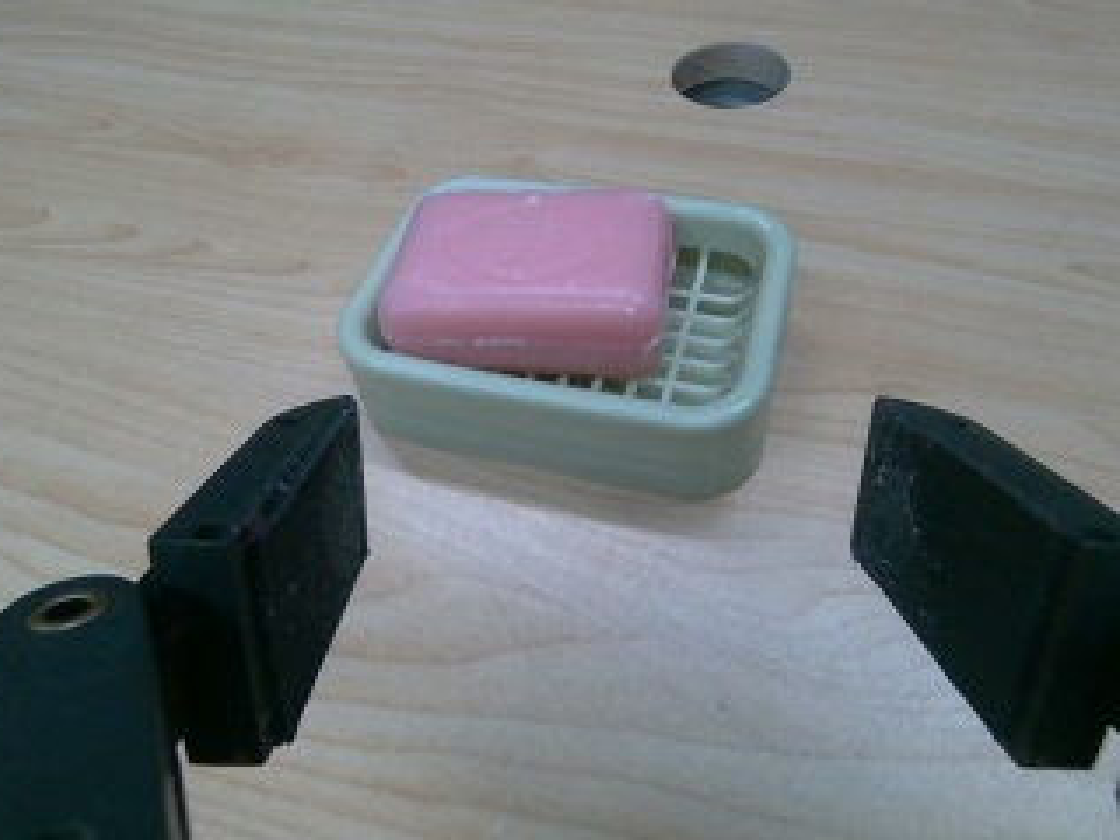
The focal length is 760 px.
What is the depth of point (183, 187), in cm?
32.2
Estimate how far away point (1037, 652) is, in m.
0.073
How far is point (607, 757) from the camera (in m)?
0.173
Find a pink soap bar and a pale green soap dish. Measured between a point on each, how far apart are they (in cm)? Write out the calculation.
Pink soap bar: pixel (526, 292), depth ~ 20.0 cm
Pale green soap dish: pixel (659, 432), depth ~ 18.9 cm
Difference in the image plane ~ 4.9 cm
Depth difference = 20.0 - 18.9 = 1.1 cm
Total distance = sqrt(difference in the image plane**2 + depth difference**2) = sqrt(4.9**2 + 1.1**2) = 5.0 cm
